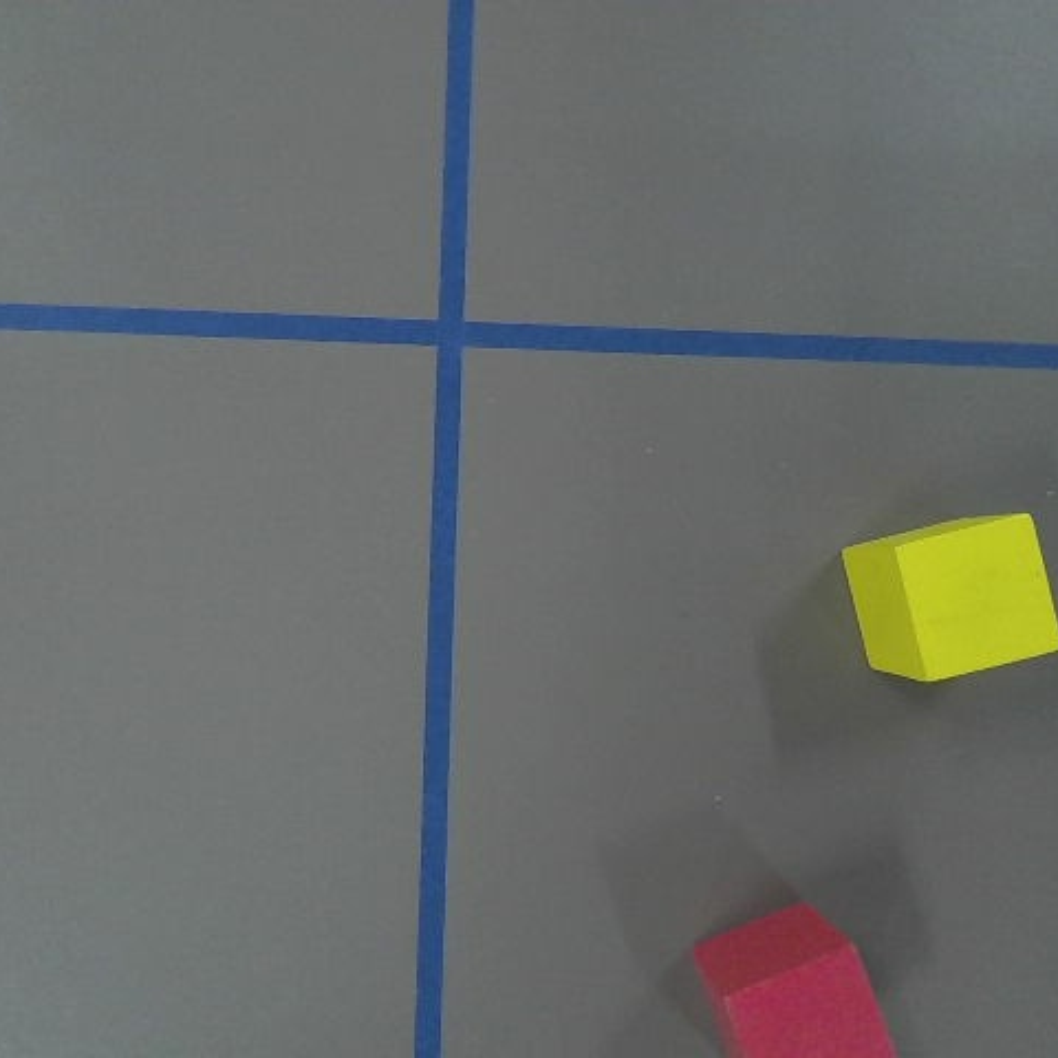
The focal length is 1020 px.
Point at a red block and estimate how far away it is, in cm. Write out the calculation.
Position in the image: (787, 986)
Endpoints: (719, 1024), (865, 974)
Apparent size = sqrt((865 - 719)^2 + (1024 - 974)^2) = 154 px
True size ≈ 5.3 cm
Depth = focal length * true size / apparent size = 1020 * 5.3 / 154 = 35.1 cm
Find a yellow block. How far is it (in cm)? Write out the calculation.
Position in the image: (951, 594)
Endpoints: (861, 621), (1045, 575)
Apparent size = sqrt((1045 - 861)^2 + (621 - 575)^2) = 190 px
True size ≈ 6.5 cm
Depth = focal length * true size / apparent size = 1020 * 6.5 / 190 = 34.9 cm
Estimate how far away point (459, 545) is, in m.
0.398
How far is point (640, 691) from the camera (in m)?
0.399
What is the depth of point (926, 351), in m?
0.408
